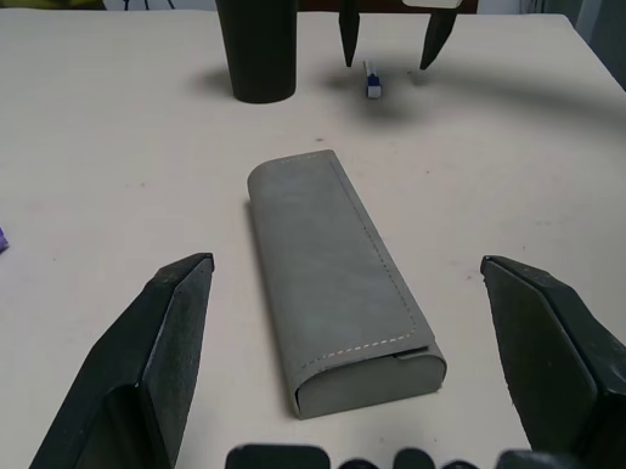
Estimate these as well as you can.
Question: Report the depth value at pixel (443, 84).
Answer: Depth: 44.2 centimetres.

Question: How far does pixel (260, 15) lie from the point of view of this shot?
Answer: Pixel (260, 15) sits about 37.3 centimetres away.

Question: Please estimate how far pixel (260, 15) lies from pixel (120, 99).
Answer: About 16.7 centimetres, straight-line.

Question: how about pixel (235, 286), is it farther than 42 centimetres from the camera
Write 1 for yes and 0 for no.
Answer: 0

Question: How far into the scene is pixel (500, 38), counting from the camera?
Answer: 54.9 centimetres.

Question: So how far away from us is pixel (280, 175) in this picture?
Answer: 26.5 centimetres or so.

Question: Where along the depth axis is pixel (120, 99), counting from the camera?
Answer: It's 44.7 centimetres away.

